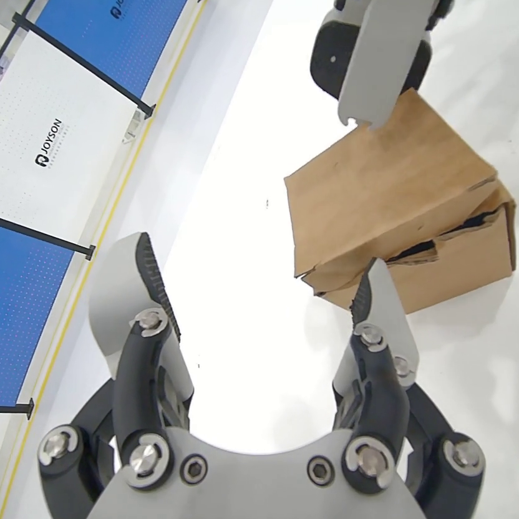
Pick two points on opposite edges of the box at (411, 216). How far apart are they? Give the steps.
Actual size: about 8.1 cm
Endpoints: (313, 288), (486, 162)
Size in the image = sqrt((486 - 313)^2 + (288 - 162)^2) = 214 px
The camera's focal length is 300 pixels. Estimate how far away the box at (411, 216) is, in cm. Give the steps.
Distance from the camera = focal length * actual size / size in the image = 300 * 8.1 / 214 = 11.4 cm
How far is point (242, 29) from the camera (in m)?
2.085
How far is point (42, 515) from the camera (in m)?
1.778
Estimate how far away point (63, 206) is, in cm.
243.9
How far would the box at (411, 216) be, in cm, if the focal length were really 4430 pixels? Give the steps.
Distance from the camera = focal length * actual size / size in the image = 4430 * 8.1 / 214 = 167.7 cm
